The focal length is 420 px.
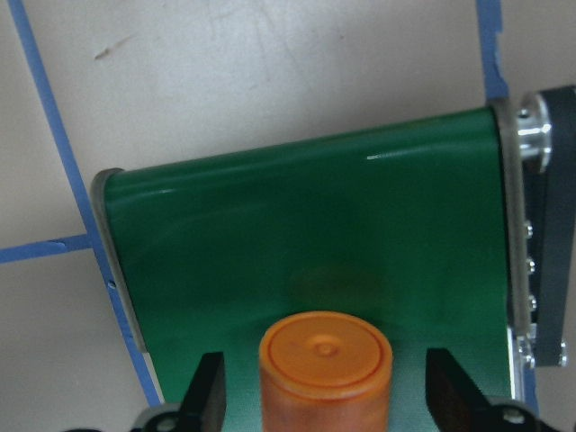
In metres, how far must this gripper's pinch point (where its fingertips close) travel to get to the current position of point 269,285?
0.037

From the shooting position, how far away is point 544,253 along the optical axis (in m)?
0.150

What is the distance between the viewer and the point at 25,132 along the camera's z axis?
9.98 inches

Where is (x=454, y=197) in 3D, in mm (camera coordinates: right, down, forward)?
(55, -7, 141)

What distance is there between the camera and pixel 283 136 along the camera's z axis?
0.720 feet

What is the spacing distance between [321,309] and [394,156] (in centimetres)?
6.5

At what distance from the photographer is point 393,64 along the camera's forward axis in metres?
0.198

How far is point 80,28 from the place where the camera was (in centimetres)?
22.7

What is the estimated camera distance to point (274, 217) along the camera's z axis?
157 millimetres

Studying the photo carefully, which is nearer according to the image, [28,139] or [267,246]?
[267,246]

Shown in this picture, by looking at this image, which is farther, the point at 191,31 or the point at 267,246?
the point at 191,31

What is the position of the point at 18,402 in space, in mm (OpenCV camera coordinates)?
(-215, 146, 327)

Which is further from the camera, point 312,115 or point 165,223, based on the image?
point 312,115

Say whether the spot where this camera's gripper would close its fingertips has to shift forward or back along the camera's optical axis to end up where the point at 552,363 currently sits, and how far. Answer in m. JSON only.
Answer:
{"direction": "forward", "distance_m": 0.021}

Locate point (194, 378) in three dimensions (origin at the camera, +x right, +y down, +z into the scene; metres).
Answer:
(-0.031, 0.052, 0.136)

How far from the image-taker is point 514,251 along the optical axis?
14.1cm

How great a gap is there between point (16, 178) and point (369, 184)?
0.769ft

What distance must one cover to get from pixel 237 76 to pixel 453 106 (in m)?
0.108

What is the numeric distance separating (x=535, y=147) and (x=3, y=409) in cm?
40.9

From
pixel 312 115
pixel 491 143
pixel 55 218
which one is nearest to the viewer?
pixel 491 143

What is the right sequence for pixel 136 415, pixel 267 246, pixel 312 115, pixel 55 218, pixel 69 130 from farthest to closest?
pixel 136 415 > pixel 55 218 > pixel 69 130 > pixel 312 115 > pixel 267 246

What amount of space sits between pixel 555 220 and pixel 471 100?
77 mm

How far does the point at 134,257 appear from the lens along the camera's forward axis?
6.84 inches

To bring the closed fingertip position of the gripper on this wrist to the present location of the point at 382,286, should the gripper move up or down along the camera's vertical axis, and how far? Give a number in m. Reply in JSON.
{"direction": "up", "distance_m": 0.032}

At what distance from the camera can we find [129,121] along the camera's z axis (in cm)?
23.6

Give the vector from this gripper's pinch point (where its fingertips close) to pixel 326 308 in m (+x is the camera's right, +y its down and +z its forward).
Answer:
(0.002, -0.022, 0.003)

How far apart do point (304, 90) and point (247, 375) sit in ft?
0.453
